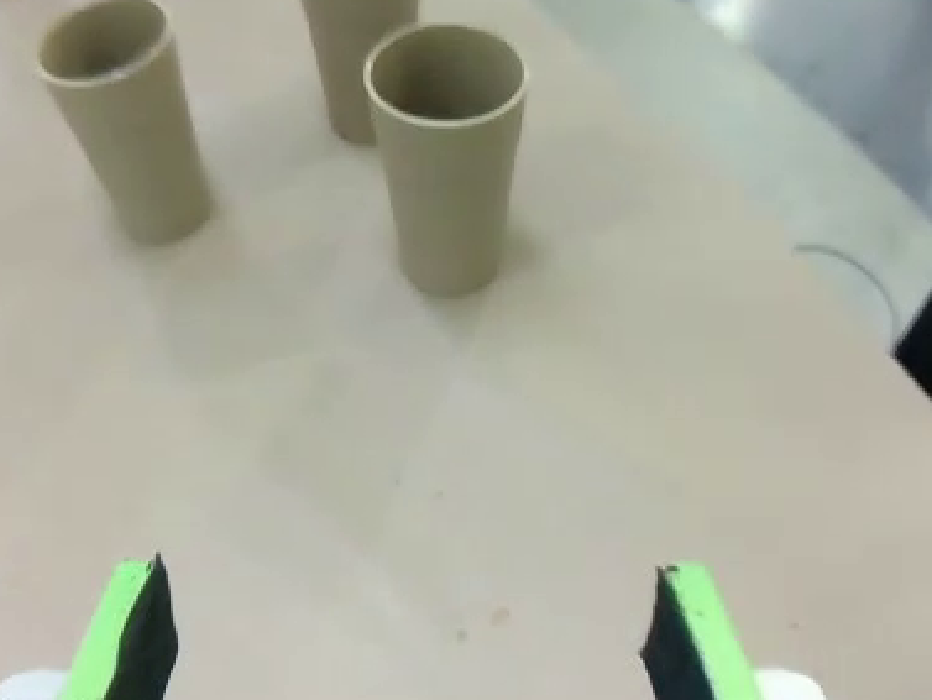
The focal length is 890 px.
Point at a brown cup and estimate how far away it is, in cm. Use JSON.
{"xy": [127, 100], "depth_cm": 49.7}
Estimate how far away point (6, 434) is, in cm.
54.4
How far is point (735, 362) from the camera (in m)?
0.515
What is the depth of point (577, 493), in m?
0.483
